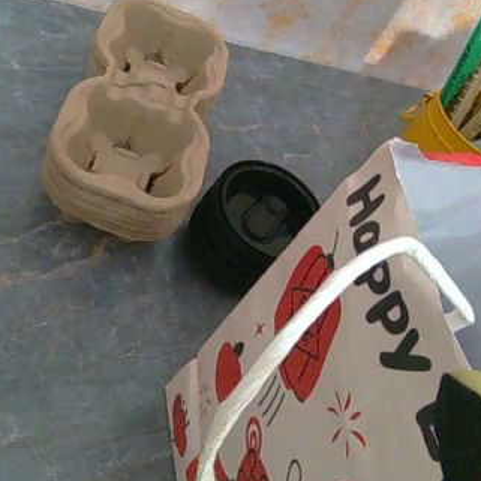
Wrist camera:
* **true width of the pulp carrier at (123, 131):** 10.6 cm
* **farther from camera (the pulp carrier at (123, 131) vs the red bag at (322, 349)):** the pulp carrier
